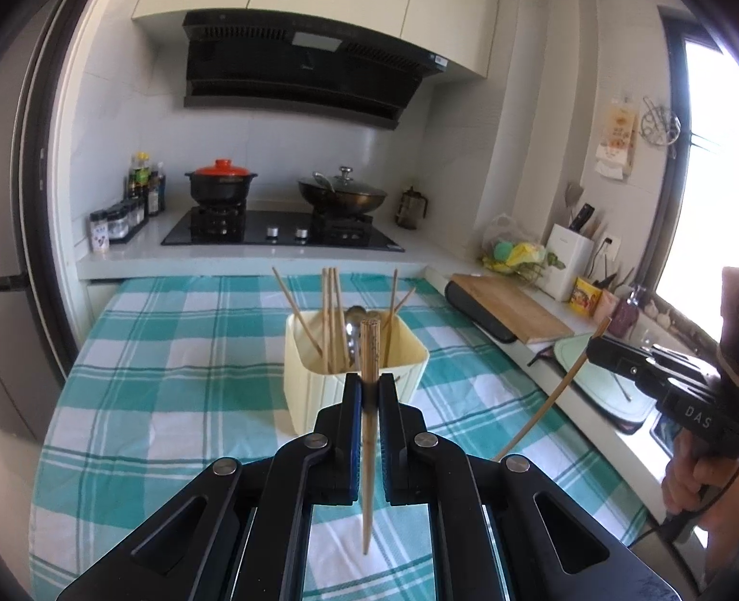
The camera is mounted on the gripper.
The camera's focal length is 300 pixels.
further back: pixel column 253, row 106 or pixel column 197, row 393 - Pixel column 253, row 106
further back: the teal checked tablecloth at column 177, row 397 or pixel column 449, row 116 - Pixel column 449, row 116
further back: pixel column 162, row 390 or pixel column 501, row 226 - Pixel column 501, row 226
further back: pixel column 244, row 360 or pixel column 253, row 447 - Pixel column 244, row 360
real distance the teal checked tablecloth at column 177, row 397 to pixel column 244, row 360 - 13.4 centimeters
